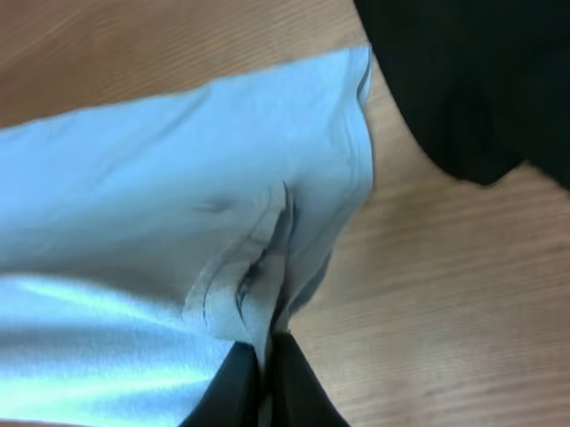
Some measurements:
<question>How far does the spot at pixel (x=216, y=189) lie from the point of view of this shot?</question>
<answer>About 31.0 cm from the camera.</answer>
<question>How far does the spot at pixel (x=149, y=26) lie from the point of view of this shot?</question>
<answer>About 30.4 cm from the camera.</answer>
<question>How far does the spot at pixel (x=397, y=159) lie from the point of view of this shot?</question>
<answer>About 28.6 cm from the camera.</answer>
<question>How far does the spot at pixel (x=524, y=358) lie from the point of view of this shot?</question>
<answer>About 29.4 cm from the camera.</answer>
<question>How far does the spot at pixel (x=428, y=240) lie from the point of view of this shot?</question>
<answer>About 29.2 cm from the camera.</answer>
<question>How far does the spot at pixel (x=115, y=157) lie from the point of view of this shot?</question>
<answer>About 32.4 cm from the camera.</answer>
